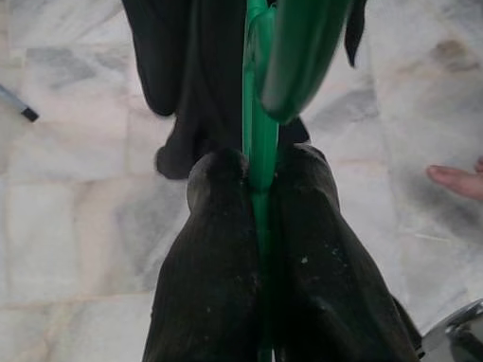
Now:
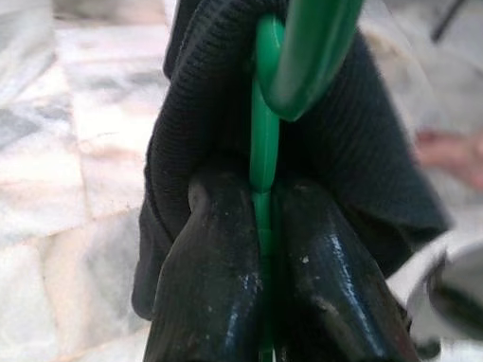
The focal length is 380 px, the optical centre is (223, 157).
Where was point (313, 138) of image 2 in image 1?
moved
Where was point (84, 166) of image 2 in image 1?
[131, 121]
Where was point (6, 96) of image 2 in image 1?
[69, 36]
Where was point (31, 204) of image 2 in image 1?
[75, 147]
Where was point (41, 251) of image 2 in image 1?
[76, 195]
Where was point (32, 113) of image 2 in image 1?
[91, 58]
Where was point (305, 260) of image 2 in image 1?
on the gripper
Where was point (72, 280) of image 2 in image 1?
[100, 229]
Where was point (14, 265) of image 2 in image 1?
[50, 202]
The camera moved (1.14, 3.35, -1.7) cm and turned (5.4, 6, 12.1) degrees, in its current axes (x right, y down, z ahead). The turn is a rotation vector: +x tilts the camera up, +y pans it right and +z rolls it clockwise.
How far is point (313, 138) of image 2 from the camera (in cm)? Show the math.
Match in image 1: it moved, so can't triangulate
Estimated depth ≈ 8.1 cm
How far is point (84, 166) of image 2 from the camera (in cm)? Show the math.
Match in image 1: (131, 121)
Lens distortion: small
Without the rotation = (131, 121) rotated by (-5.4, -6, -12.1) degrees = (86, 181)
Shift in y = 181 − 166 = 15 px
Pixels from centre = 181 − 157 = 24 px
Depth = (focal length × move down − pixels from centre × move ahead) / shift = (380 × 3.35 − 24 × (-1.7)) / 15 = (1273 − (-40.8)) / 15 = 1313.8 / 15 = 87.6 cm
